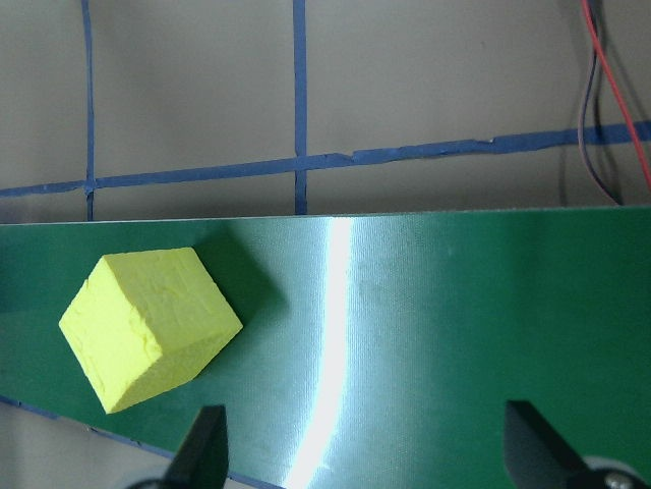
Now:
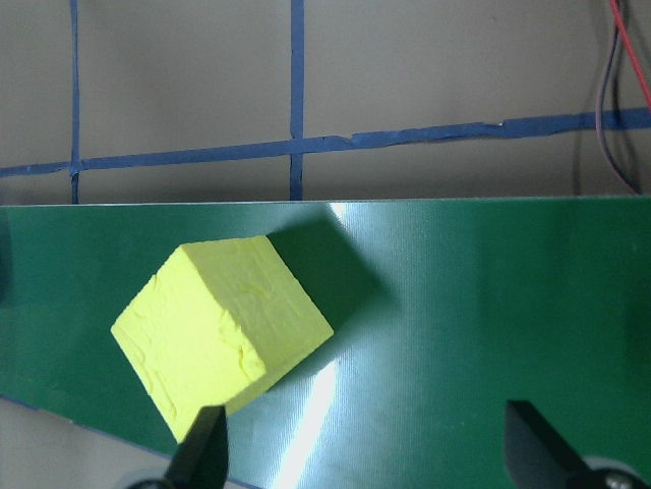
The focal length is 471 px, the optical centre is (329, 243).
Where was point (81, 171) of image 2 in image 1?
[96, 189]
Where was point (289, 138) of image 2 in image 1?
[293, 155]
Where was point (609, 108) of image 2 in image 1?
[591, 124]
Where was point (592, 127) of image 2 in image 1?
[575, 143]
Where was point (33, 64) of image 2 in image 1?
[48, 88]
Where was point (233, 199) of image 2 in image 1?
[241, 214]
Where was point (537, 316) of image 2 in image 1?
[524, 319]
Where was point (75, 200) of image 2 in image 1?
[89, 216]
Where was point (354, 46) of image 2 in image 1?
[353, 69]
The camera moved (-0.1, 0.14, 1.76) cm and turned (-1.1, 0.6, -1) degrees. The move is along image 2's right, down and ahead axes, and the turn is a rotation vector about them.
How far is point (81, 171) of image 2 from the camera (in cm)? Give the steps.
In image 1: (96, 189)
Lens distortion: small
With the camera's turn undone = (96, 189) rotated by (1.1, -0.6, 1) degrees = (90, 175)
Disparity in x = 90 - 81 = 9 px, too small to triangulate
Depth ≈ 43.1 cm
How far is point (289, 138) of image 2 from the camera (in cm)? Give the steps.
In image 1: (293, 155)
Lens distortion: small
With the camera's turn undone = (293, 155) rotated by (1.1, -0.6, 1) degrees = (290, 145)
Disparity in y = 145 - 138 = 7 px, too small to triangulate
Depth ≈ 31.9 cm
